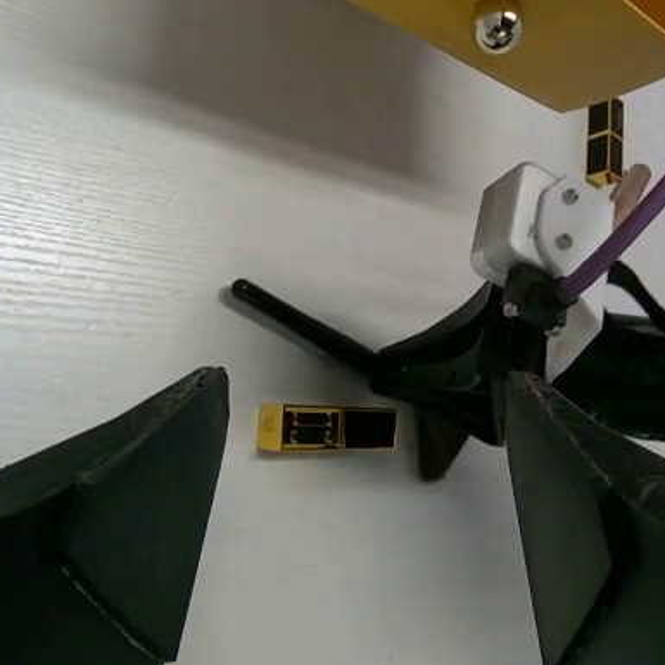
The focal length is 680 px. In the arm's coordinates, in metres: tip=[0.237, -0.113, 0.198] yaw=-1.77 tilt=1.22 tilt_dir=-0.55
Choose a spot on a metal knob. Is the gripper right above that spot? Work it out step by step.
Metal knob: at (498, 18)
Where the gripper would land: (72, 411)
Error right in the image ~ 0.100 m
Error up in the image ~ 0.155 m
Image right, in the arm's axes = (cos(yaw), sin(yaw)) = (cos(-1.77), sin(-1.77)) = (-0.198, -0.980)
Image up, in the arm's axes = (-sin(yaw), cos(yaw)) = (0.980, -0.198)
Move = error right * image right + error up * image up = 0.100 * (-0.198, -0.980) + 0.155 * (0.980, -0.198) = (0.132, -0.129) m
New position = tip + move = (0.237, -0.113) + (0.132, -0.129) = (0.369, -0.242) m
Distance to move = sqrt(0.132**2 + (-0.129)**2) = 0.185 m
Lined up (within 0.02 m)? 0.185 >= 0.02, so no
